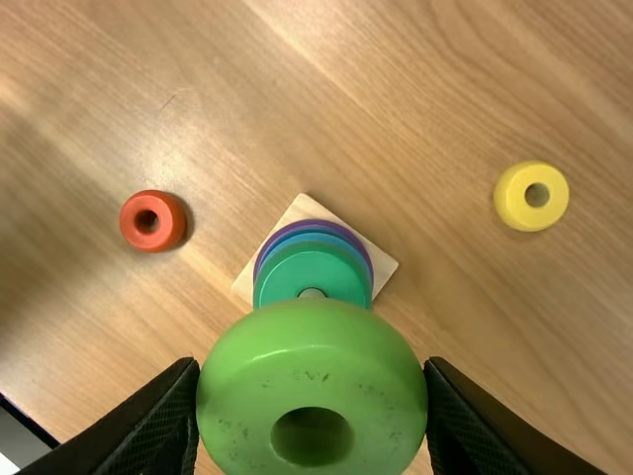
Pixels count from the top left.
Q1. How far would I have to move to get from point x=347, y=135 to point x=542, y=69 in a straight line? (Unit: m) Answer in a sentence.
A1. Taking depth into account, point x=347, y=135 and point x=542, y=69 are 0.145 meters apart.

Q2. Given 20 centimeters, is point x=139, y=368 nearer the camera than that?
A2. No.

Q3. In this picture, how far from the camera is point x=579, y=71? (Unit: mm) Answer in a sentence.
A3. From where the picture was taken, point x=579, y=71 is about 267 millimeters away.

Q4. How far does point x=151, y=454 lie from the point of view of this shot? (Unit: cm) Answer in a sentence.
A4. From where the picture was taken, point x=151, y=454 is about 7.1 centimeters away.

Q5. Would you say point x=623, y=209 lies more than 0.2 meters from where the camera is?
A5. Yes.

